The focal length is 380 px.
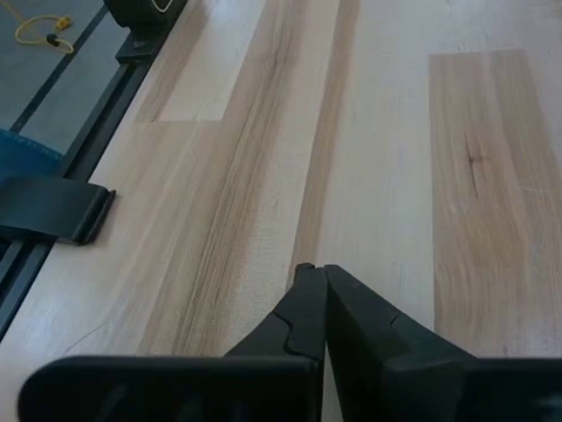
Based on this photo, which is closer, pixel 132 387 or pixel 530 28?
pixel 132 387

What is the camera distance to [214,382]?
3.5 centimetres

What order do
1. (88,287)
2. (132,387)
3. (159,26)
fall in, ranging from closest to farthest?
(132,387)
(88,287)
(159,26)

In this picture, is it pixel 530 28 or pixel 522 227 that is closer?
pixel 522 227

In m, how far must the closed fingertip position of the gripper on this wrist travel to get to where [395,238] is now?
0.028

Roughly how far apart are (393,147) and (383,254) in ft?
0.147

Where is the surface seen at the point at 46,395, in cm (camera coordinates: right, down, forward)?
(-2.2, 1.7, 3.6)

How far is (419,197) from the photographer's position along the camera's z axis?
12.6 centimetres

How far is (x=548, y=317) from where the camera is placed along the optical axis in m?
0.097

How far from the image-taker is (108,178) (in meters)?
0.163

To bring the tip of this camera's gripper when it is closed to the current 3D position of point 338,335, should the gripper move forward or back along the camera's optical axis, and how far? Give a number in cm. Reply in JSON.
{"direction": "back", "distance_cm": 2.6}

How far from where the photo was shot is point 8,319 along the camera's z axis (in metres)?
0.135

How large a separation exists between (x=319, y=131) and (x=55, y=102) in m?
1.890

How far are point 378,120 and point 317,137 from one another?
2.5cm

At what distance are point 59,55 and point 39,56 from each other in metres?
0.130

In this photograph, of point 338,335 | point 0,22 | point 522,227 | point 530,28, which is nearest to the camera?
point 338,335

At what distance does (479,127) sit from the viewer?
13.6 cm

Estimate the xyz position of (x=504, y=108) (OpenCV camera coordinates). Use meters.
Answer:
(0.083, -0.038, 0.139)

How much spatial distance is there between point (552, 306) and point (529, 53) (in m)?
0.108

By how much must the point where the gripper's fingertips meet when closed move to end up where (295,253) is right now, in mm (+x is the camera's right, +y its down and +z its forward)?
(-7, -5, 15)

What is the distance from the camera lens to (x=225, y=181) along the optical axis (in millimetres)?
148

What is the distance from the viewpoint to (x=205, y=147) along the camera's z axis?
16.1 cm

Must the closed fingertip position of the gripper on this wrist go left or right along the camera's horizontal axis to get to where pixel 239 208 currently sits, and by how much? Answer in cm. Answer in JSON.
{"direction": "left", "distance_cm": 2.7}

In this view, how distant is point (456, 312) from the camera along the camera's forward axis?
4.05 inches

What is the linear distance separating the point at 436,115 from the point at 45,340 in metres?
0.159

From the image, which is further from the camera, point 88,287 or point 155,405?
point 88,287

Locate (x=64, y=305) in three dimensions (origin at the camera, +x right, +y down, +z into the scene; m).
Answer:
(-0.075, 0.033, 0.131)
